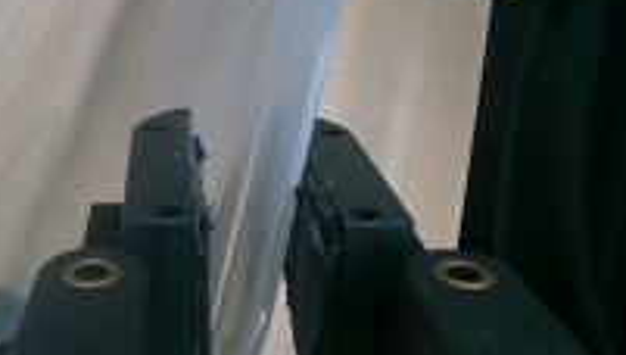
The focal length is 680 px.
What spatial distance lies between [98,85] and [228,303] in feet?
0.378

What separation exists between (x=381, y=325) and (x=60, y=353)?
0.130 feet

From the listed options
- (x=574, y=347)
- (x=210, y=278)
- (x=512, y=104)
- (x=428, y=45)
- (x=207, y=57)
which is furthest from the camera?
(x=512, y=104)

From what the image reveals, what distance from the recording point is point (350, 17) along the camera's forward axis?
22.6 cm

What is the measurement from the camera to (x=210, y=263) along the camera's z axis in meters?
0.091

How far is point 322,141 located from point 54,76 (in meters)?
0.110

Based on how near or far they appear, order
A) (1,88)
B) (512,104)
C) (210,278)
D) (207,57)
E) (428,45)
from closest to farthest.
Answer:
(210,278), (1,88), (207,57), (428,45), (512,104)

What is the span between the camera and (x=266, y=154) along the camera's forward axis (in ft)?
0.311

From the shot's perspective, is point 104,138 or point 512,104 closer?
point 104,138

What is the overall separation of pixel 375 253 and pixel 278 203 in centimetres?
1.8

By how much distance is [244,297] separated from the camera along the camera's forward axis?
91 mm

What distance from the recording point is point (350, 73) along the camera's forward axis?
0.218 m

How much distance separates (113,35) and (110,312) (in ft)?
0.470

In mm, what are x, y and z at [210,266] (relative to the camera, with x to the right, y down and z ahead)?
(-14, 12, 91)

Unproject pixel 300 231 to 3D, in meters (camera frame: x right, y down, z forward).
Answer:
(-0.002, 0.007, 0.093)

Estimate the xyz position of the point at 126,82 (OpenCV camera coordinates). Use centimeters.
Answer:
(-5.4, -2.7, 18.9)

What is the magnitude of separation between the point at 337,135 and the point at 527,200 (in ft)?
0.501

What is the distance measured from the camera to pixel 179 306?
3.14 inches

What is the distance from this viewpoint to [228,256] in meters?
0.092

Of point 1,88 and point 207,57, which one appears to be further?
point 207,57

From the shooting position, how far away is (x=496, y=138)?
0.838 feet

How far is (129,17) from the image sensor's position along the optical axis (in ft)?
0.643

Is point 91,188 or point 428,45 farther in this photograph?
point 428,45
